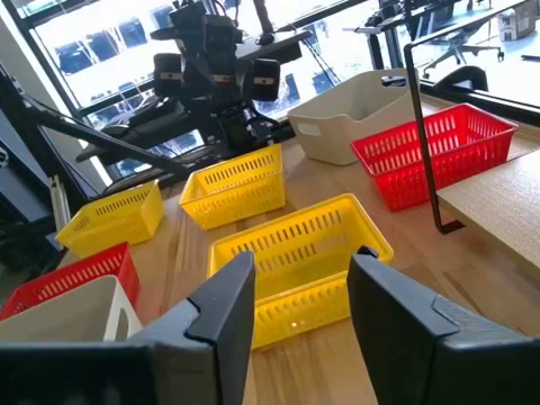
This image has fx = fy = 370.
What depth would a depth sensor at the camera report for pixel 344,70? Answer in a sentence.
The estimated depth of pixel 344,70 from the camera is 3401 mm.
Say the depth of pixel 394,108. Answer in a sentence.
Pixel 394,108 lies at roughly 534 mm from the camera.
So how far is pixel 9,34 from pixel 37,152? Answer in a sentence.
The vector from pixel 9,34 to pixel 37,152 has a length of 2957 mm.
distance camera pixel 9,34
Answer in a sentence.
The distance between the camera and pixel 9,34 comes out to 2836 mm.
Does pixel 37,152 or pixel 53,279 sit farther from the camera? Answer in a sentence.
Comparing pixel 53,279 and pixel 37,152, the more distant object is pixel 37,152.
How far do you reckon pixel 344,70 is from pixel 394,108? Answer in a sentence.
The distance of pixel 344,70 from pixel 394,108 is about 3112 mm.
